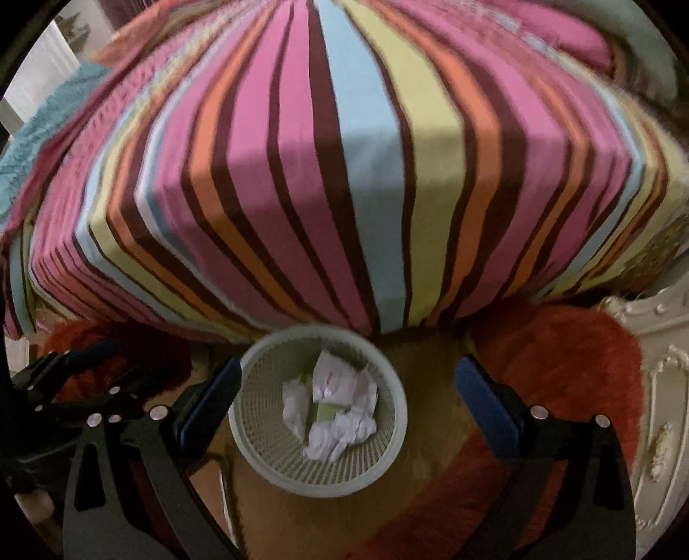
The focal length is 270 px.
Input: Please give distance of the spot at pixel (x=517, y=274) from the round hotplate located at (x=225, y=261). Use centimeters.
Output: No round hotplate in view, so I can't say.
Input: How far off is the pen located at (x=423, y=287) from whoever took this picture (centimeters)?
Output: I can't see the pen here.
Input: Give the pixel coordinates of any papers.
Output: (x=336, y=434)
